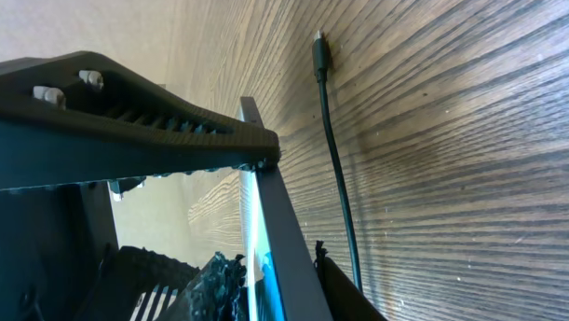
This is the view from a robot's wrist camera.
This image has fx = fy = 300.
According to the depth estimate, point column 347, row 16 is 16.9 centimeters from the camera.
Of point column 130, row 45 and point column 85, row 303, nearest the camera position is point column 85, row 303.
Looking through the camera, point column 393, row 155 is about 15.5 centimeters away.
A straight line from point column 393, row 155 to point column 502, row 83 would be 5.8 centimeters long.
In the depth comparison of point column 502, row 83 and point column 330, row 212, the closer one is point column 502, row 83.
